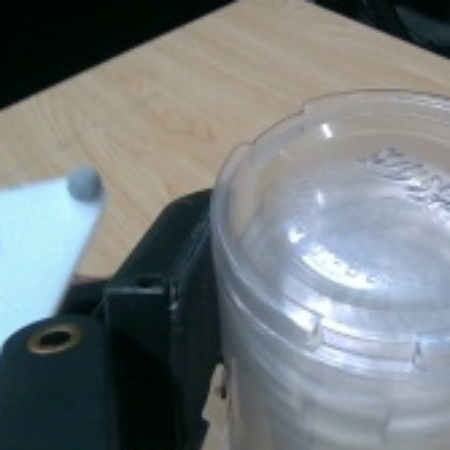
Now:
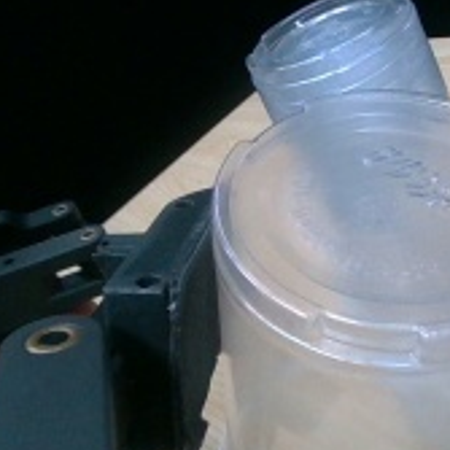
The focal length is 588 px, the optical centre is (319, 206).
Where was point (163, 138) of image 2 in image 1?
[67, 6]
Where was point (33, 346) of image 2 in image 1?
on the gripper
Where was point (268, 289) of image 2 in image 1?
moved
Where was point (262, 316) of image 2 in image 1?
moved
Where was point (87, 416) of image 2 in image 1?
on the gripper
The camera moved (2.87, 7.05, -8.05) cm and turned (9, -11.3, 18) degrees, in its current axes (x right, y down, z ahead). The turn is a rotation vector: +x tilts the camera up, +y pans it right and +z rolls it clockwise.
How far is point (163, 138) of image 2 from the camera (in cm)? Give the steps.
Match in image 1: (67, 6)
Lens distortion: small
With the camera's turn undone = (67, 6) rotated by (-9, 11.3, -18) degrees = (169, 174)
Parallax in y = 174 - 138 = 36 px
Pixels from centre = 174 - 206 = -32 px
Depth = (focal length × move down - pixels from centre × move ahead) / parallax = (588 × 7.05 - (-32) × (-8.05)) / 36 = (4145.4 - 257.6) / 36 = 3887.8 / 36 = 108.0 cm
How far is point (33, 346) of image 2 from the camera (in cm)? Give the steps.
Match in image 1: it moves with the camera, so can't triangulate
Estimated depth ≈ 6.5 cm
